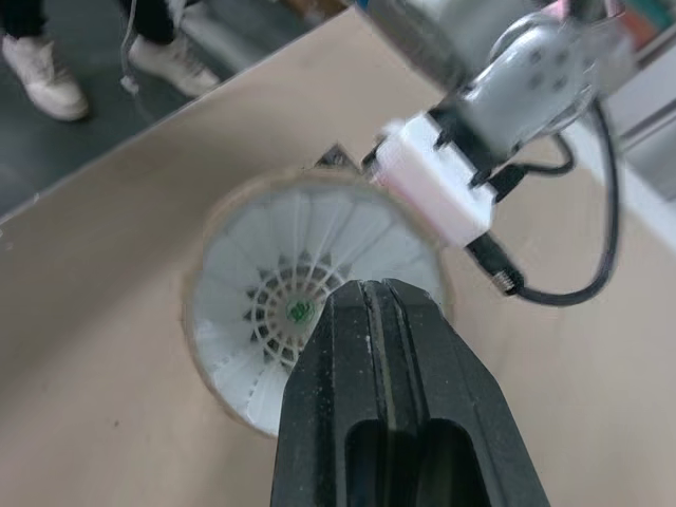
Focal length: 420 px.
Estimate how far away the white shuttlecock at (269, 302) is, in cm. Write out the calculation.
Physical span: about 7.5 cm
Edges: (192, 357), (406, 207)
Apparent span = sqrt((406 - 192)^2 + (357 - 207)^2) = 261 px
Depth = focal length * physical span / apparent span = 420 * 7.5 / 261 = 12.1 cm
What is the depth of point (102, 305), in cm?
18.8
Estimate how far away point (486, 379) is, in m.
0.07
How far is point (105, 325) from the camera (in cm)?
18.4
